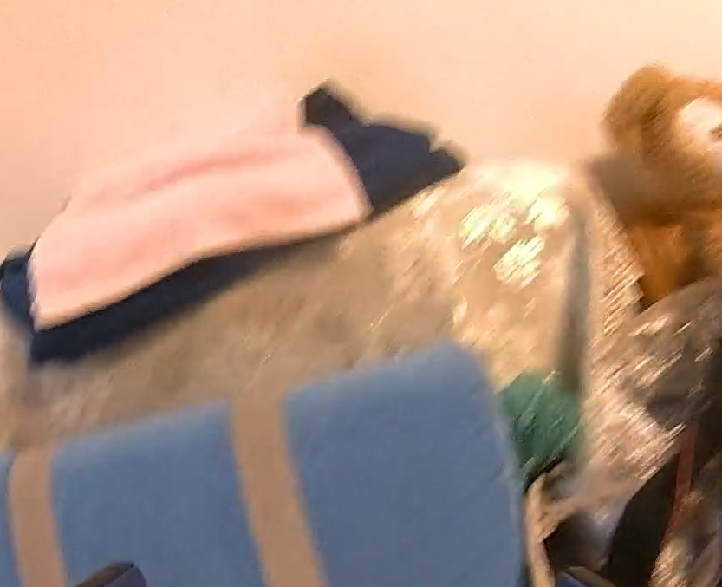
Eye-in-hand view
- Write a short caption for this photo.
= Assorted soft items against a pale wall
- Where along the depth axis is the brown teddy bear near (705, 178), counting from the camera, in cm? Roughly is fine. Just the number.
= 63
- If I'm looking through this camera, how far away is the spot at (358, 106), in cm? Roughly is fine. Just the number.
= 70
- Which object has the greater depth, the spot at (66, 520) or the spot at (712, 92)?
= spot at (712, 92)
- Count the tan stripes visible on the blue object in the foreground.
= Two tan stripes are visible.
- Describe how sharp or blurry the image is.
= Noticeably motion-blurred
